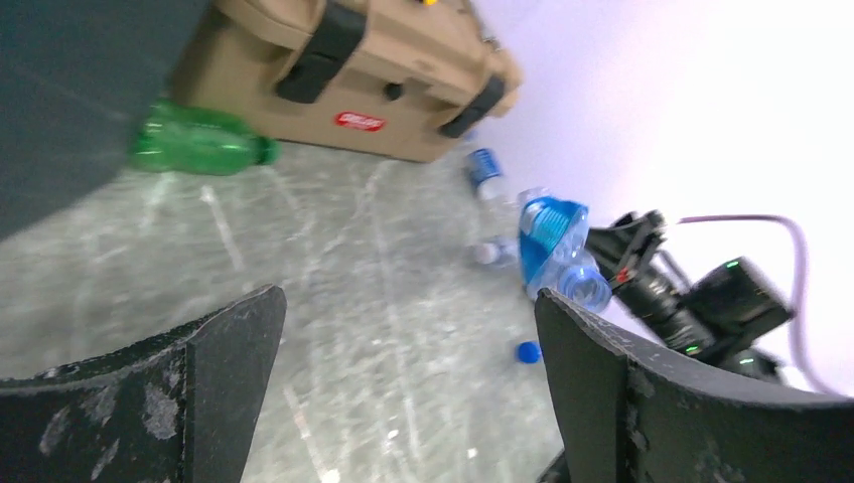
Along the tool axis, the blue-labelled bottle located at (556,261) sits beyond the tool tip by 0.150 m.
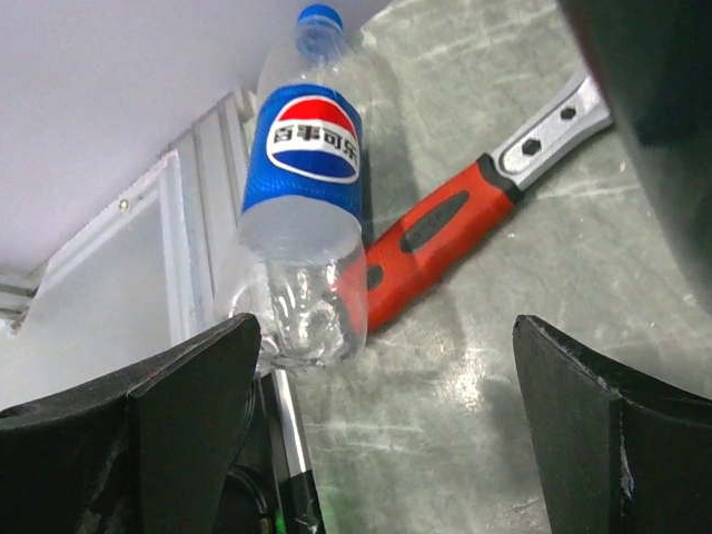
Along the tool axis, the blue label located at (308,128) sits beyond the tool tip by 0.113 m.
